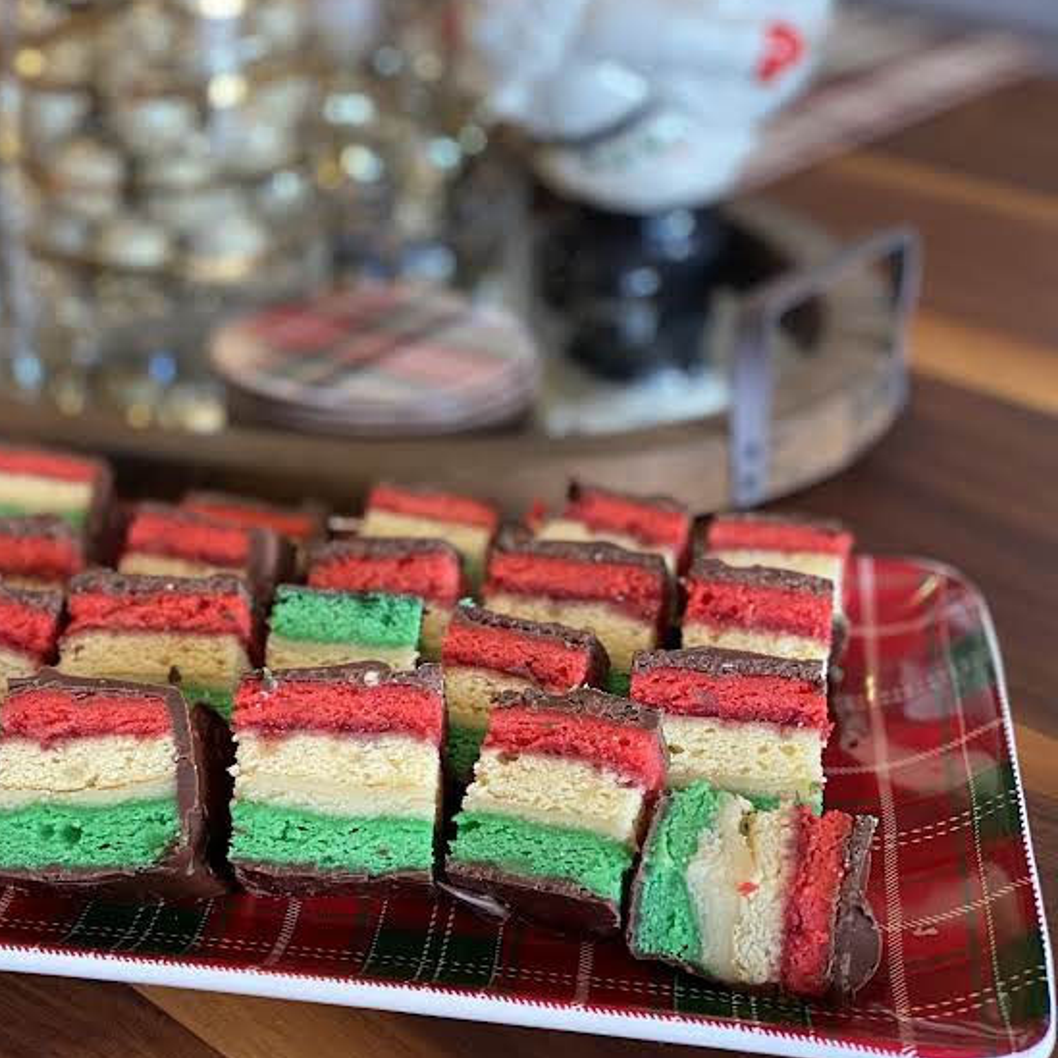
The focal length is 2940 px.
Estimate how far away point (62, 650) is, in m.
0.464
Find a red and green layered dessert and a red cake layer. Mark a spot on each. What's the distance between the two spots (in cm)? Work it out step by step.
Red and green layered dessert: at (106, 791), depth ≈ 43.7 cm
Red cake layer: at (338, 710), depth ≈ 43.6 cm
Offset in the image plane ≈ 3.6 cm
Depth offset = 43.7 − 43.6 = 0.1 cm
Total distance = √(offset in the image plane² + depth offset²) = √(3.6² + 0.1²) = 3.6 cm
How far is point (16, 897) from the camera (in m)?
0.440
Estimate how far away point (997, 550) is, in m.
0.539
